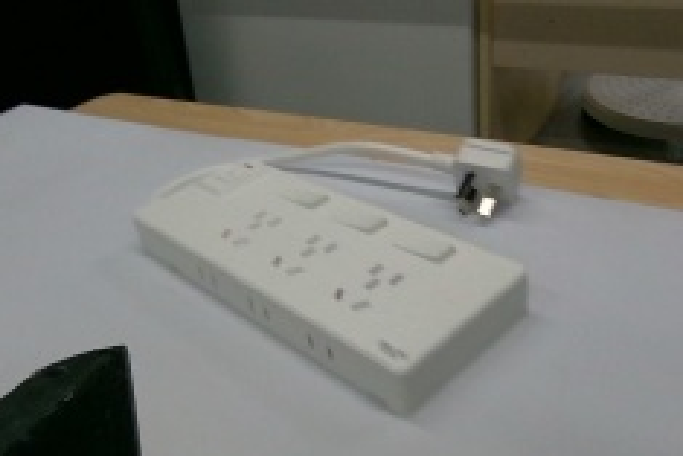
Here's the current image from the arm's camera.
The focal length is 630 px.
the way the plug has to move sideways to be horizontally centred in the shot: left.
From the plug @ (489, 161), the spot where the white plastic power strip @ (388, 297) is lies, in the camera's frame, 58 mm to the left, 79 mm down and 74 mm back.
